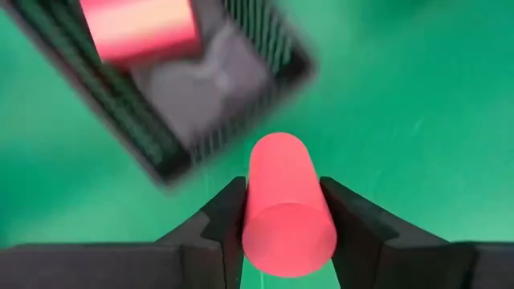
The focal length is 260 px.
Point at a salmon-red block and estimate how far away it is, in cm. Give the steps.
Location: (290, 235)
Edges: (246, 204), (326, 204)
Apparent span = 326 − 246 = 80 px
True span ≈ 2.5 cm
Distance from the camera = focal length × true span / apparent span = 260 × 2.5 / 80 = 8.1 cm
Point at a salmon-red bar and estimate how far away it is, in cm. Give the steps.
Location: (141, 29)
Edges: (91, 32), (198, 32)
Apparent span = 198 − 91 = 107 px
True span ≈ 6.6 cm
Distance from the camera = focal length × true span / apparent span = 260 × 6.6 / 107 = 16.0 cm
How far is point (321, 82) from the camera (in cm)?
21.5
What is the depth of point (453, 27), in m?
0.210
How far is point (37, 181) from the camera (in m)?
0.211
